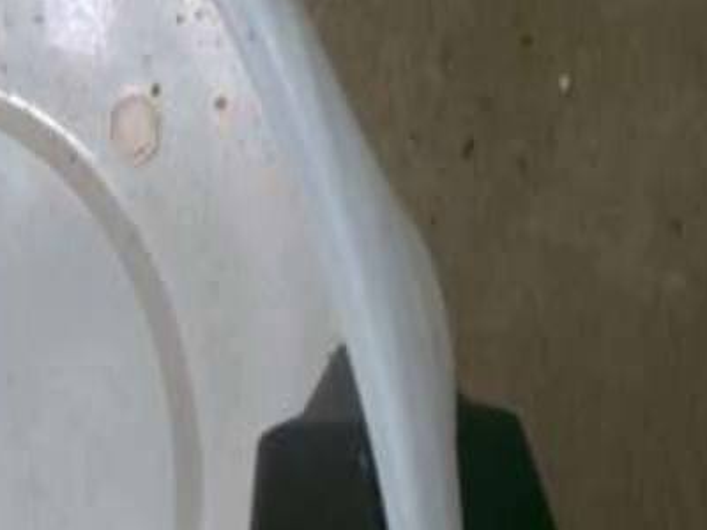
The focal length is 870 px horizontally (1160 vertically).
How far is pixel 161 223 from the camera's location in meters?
0.170

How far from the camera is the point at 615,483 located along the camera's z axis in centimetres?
69.7

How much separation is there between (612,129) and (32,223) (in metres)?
0.588

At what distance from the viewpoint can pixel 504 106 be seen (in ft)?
2.370

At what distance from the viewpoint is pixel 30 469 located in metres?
0.175

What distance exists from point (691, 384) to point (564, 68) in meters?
0.209

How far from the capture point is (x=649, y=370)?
2.247 feet

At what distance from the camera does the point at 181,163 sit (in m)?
0.169

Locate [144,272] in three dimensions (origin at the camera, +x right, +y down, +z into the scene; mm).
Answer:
(-42, 1, 171)

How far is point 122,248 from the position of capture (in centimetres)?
17.1

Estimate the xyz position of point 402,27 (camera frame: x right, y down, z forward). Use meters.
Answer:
(0.040, -0.151, 0.751)

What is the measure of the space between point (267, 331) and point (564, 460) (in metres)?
0.588

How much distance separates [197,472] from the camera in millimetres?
170

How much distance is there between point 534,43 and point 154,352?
59.0cm

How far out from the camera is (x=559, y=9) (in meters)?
0.704

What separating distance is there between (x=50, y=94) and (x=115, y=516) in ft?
0.215

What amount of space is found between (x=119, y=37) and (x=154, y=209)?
26 mm

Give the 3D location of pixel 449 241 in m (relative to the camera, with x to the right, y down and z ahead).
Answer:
(0.080, -0.014, 0.734)
